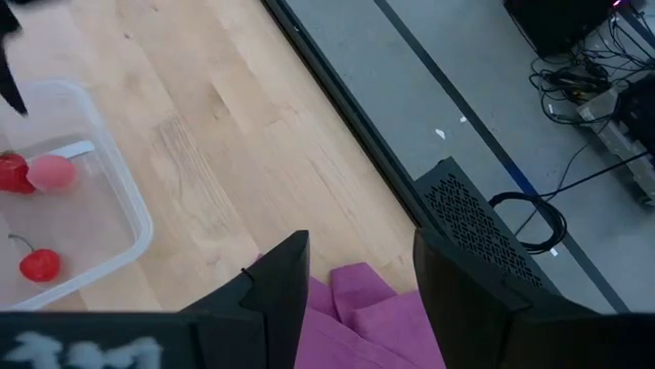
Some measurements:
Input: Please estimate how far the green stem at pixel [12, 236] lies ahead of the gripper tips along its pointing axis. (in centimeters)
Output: 13.9 cm in the pointing direction.
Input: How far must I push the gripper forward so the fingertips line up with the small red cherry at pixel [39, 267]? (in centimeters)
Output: Still 11.5 cm.
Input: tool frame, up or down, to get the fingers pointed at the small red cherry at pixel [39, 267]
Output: It's down in the gripper's frame.
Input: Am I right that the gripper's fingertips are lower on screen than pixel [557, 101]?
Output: Yes.
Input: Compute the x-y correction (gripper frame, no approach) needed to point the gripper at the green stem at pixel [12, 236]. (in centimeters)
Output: Move 26.8 cm left and 7.5 cm down.
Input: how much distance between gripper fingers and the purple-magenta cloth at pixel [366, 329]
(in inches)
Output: 7.7 in, roughly.
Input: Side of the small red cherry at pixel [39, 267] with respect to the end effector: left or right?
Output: Left for the small red cherry at pixel [39, 267].
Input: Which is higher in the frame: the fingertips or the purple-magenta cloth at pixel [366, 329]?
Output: The fingertips are higher in the frame.
